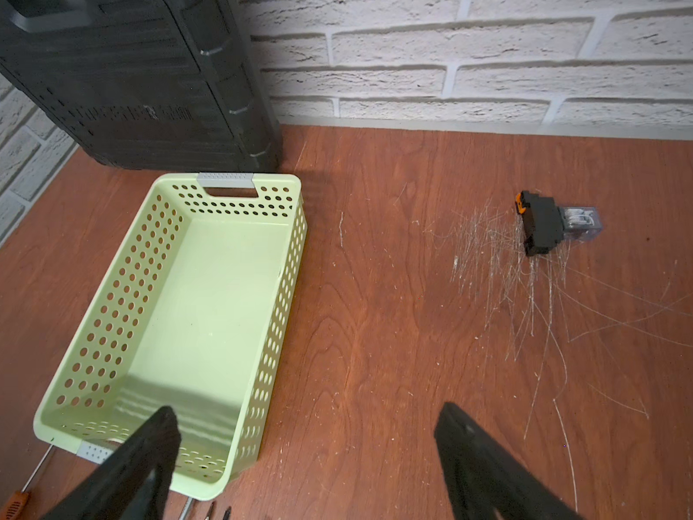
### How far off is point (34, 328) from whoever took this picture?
388mm, roughly.

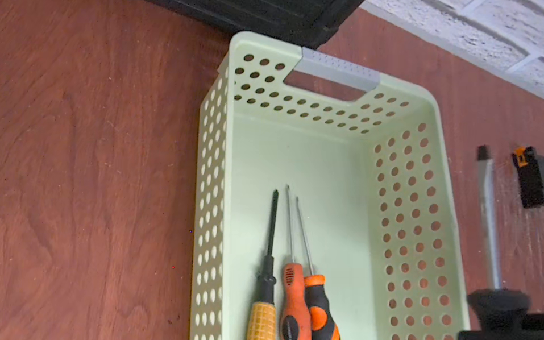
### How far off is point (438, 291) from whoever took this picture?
360mm, roughly.

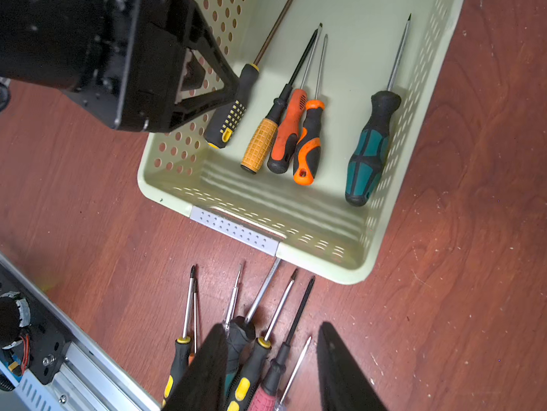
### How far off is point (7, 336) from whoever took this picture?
350mm, roughly.

